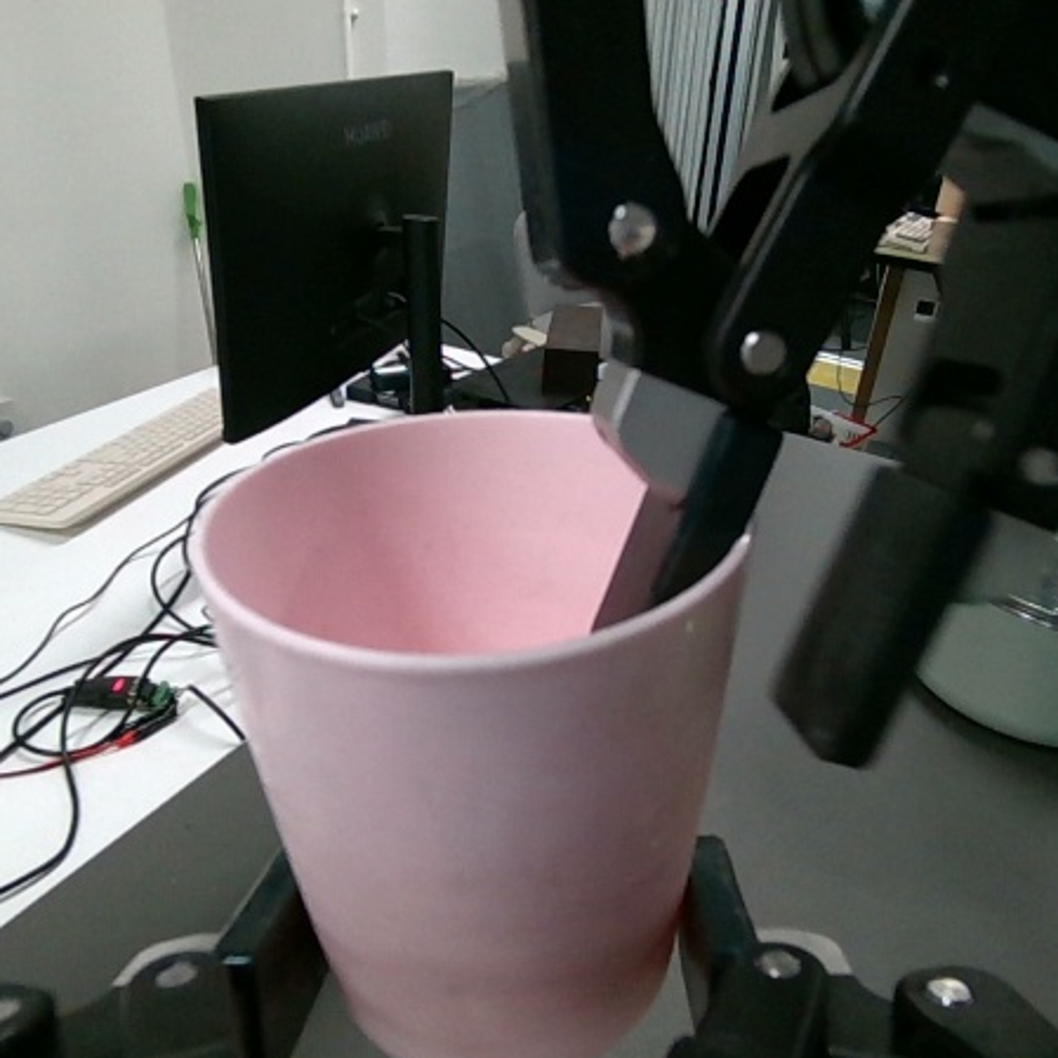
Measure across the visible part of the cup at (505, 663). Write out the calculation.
Real size ~ 9.6 cm
Opposite edges: (430, 417), (619, 1034)
Apparent size = sqrt((619 - 430)**2 + (1034 - 417)**2) = 645 px
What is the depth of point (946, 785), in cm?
76.0
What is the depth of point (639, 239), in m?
0.10
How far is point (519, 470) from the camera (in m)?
0.15
